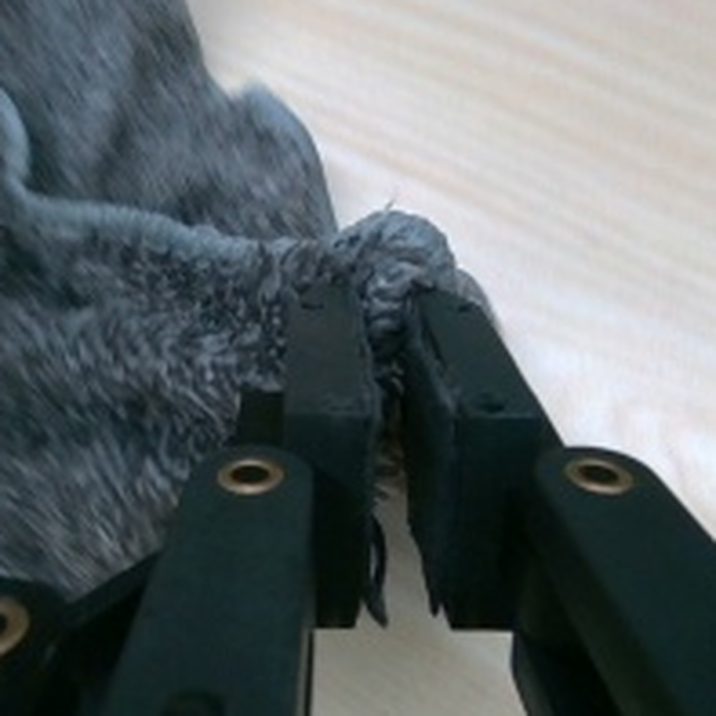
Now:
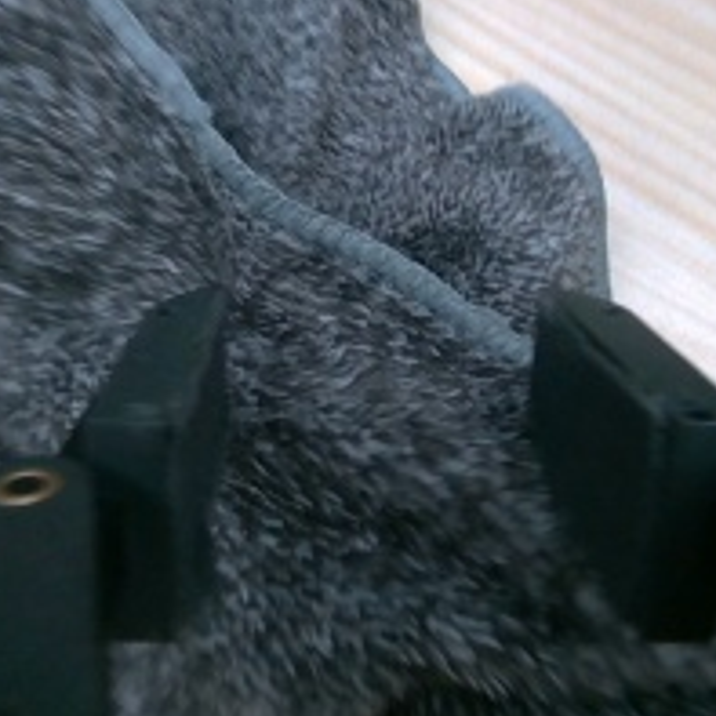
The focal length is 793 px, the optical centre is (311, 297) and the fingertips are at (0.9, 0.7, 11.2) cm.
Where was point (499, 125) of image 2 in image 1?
[239, 118]
